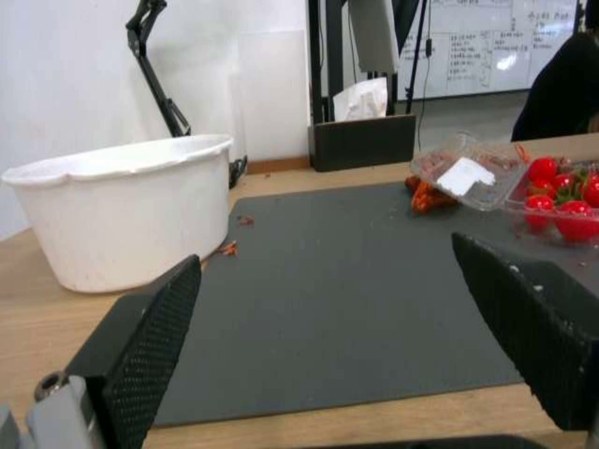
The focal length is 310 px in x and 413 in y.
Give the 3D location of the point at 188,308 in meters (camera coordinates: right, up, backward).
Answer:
(-0.038, -0.021, -0.106)

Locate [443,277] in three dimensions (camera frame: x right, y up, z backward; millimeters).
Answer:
(124, -31, -256)

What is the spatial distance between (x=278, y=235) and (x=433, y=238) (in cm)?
17.4

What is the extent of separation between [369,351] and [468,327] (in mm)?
70

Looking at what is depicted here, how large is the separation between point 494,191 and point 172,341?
1.250ft

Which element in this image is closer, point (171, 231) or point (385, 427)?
point (385, 427)

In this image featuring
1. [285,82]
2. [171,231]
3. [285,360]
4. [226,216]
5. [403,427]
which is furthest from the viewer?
[285,82]

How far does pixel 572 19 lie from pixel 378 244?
316.8 centimetres

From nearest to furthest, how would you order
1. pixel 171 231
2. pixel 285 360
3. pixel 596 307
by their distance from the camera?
pixel 596 307 → pixel 285 360 → pixel 171 231

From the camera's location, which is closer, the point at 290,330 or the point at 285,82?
the point at 290,330

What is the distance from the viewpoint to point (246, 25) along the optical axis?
0.68m

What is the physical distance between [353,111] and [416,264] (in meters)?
0.46

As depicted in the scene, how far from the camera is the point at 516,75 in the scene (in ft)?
8.06

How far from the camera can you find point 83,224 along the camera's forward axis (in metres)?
0.26

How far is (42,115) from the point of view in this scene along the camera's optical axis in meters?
0.70

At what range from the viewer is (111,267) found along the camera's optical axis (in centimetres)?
27.4

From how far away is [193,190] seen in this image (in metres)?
0.29

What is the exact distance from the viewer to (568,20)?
236.4 centimetres

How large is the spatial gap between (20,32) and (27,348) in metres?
0.70

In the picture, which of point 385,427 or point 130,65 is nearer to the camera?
point 385,427

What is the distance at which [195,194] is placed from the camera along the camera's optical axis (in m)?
0.30

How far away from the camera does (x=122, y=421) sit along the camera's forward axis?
2.78 inches

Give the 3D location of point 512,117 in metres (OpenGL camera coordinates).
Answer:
(1.929, 0.742, -2.691)
